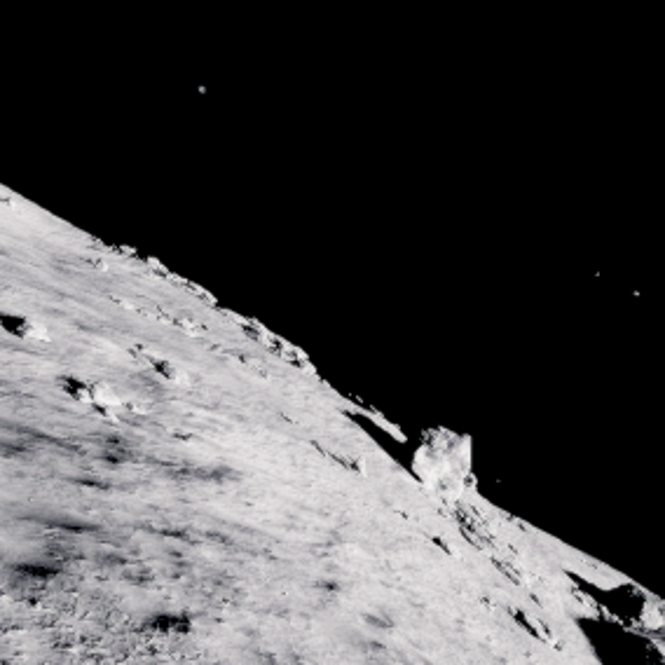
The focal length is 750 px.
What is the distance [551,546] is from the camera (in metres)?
47.4

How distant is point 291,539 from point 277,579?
397cm

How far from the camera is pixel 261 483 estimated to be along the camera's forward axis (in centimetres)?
1727

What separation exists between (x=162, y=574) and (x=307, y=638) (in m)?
1.78

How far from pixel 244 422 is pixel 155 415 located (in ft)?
18.7

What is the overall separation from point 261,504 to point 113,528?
23.7 feet

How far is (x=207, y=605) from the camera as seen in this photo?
7.00m

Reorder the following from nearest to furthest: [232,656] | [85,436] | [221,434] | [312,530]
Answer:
[232,656] → [85,436] → [312,530] → [221,434]

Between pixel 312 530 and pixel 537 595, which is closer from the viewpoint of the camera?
pixel 312 530

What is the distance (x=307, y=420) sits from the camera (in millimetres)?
30325

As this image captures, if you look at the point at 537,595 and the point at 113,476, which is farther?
the point at 537,595

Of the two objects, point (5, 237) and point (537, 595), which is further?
point (5, 237)

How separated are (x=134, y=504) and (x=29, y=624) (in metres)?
4.95

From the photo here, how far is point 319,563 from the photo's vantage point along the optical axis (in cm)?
1298

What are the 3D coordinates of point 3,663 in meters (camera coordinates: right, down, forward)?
(-1.96, 1.99, 4.17)

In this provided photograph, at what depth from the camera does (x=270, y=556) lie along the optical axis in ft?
36.7

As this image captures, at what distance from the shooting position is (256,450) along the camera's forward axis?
20.2m

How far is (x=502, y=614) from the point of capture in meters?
21.5

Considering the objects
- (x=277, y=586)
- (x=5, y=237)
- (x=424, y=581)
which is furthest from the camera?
(x=5, y=237)

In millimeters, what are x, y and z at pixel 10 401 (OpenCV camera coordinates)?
(-5322, 1231, 12158)

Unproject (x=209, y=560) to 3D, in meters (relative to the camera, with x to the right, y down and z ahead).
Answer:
(-1.51, 2.85, 8.81)

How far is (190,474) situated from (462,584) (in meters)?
11.0

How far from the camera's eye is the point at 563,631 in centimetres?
2599
